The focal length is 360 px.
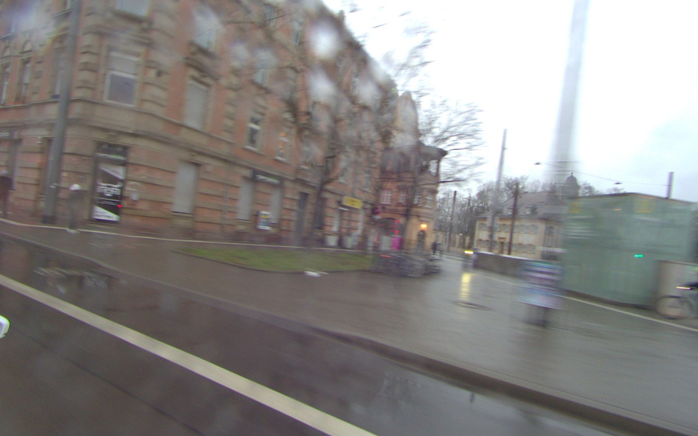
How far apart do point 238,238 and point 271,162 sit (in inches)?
194

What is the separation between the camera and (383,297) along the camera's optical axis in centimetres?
843

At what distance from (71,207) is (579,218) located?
19758 mm

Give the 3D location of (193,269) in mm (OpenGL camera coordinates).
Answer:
(-3899, -1242, -9161)

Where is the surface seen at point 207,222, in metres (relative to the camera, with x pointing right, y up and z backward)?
(-7.06, -0.21, -18.19)

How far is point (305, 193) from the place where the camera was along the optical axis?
1000 inches

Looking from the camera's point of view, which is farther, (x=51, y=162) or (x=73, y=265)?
(x=51, y=162)

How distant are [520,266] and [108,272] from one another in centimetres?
2295

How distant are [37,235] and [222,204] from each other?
332 inches

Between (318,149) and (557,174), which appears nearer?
(557,174)

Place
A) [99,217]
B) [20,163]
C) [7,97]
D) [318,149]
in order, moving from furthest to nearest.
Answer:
[318,149] > [7,97] > [20,163] > [99,217]

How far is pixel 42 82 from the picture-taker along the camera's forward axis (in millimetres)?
16507

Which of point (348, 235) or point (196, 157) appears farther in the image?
point (348, 235)

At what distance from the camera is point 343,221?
3047 centimetres

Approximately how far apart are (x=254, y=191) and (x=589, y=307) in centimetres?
1705

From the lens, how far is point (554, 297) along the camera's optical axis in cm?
705

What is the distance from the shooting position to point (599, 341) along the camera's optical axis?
6.47 metres

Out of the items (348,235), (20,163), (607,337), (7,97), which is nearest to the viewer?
(607,337)

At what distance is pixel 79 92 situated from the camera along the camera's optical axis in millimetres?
14867

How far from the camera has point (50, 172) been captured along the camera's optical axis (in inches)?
538

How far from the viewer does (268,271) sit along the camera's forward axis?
1009cm

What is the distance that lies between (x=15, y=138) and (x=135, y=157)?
7.29 metres

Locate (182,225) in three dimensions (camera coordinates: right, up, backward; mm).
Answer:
(-7824, -342, -17190)
